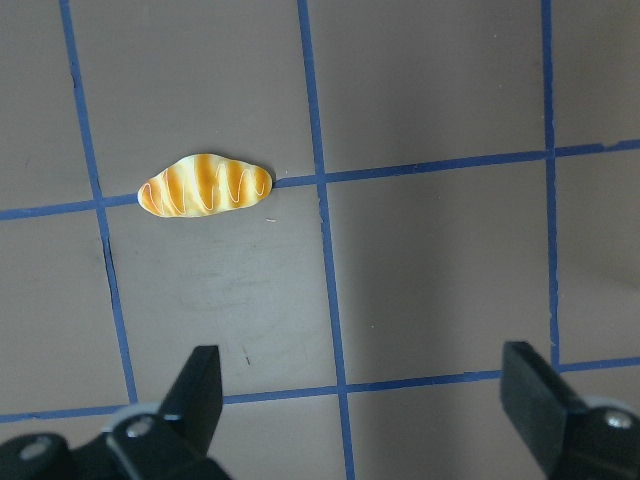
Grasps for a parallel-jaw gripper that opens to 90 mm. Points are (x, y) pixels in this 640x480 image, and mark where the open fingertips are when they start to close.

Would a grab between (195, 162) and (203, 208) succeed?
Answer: No

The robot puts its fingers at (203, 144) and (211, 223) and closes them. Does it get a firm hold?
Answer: Yes

